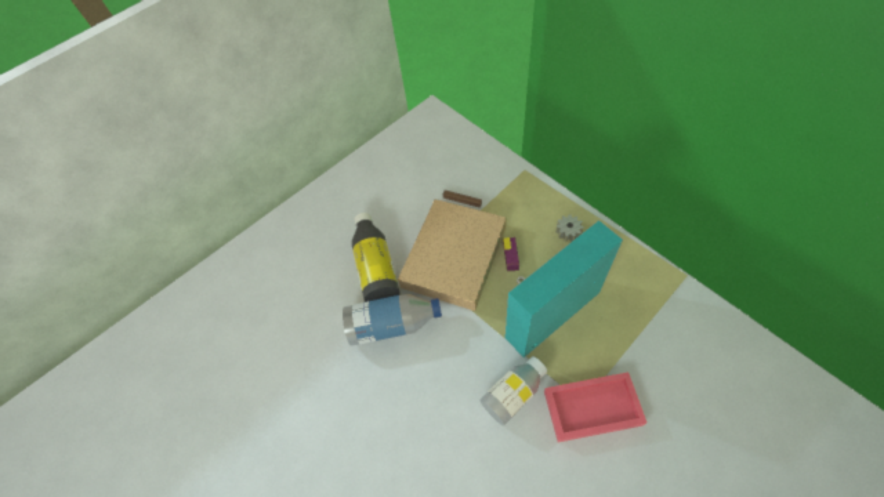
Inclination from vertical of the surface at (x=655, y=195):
0°
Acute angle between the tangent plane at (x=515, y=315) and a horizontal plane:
90°
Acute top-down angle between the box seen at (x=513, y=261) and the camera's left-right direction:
87°
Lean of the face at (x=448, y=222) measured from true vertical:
90°
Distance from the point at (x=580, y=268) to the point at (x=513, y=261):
18.9 cm
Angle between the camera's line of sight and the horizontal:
59°
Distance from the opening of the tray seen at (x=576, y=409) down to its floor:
1.3 cm
